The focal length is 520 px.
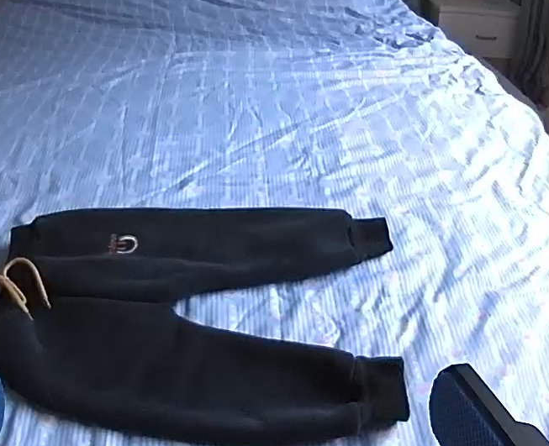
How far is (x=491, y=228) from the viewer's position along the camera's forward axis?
74.5 centimetres

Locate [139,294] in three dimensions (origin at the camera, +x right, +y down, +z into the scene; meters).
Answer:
(-0.168, 0.090, 0.630)

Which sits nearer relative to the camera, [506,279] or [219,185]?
[506,279]

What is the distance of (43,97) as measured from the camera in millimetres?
1084

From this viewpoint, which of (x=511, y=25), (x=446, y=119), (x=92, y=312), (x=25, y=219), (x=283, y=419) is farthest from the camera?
(x=511, y=25)

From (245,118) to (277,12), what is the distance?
2.264ft

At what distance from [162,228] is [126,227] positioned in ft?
0.170

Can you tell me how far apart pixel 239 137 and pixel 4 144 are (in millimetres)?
471

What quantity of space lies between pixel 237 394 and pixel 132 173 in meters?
0.454

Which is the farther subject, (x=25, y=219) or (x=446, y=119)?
(x=446, y=119)

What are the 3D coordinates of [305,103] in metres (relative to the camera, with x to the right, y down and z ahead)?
(0.066, -0.242, 1.041)

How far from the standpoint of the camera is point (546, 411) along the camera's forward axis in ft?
1.670

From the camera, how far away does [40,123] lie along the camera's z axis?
98.2 centimetres

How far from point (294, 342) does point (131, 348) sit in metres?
0.186

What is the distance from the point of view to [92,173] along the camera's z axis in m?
0.840

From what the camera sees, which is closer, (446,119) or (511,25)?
(446,119)

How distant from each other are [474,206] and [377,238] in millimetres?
210

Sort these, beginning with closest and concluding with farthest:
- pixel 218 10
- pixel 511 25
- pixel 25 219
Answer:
pixel 25 219, pixel 218 10, pixel 511 25

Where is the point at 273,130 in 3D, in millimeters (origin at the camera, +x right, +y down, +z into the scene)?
(0, -171, 952)

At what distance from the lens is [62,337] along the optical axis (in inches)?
22.58

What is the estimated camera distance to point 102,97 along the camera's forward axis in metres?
1.057

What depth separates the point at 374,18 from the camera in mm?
1540

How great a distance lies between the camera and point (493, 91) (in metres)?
1.154
